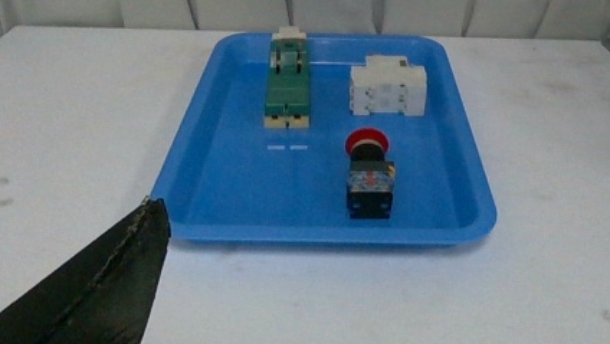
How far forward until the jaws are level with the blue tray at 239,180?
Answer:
Roughly 31.4 cm.
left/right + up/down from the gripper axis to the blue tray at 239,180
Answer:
Move the gripper 9.4 cm to the left and 24.9 cm down.
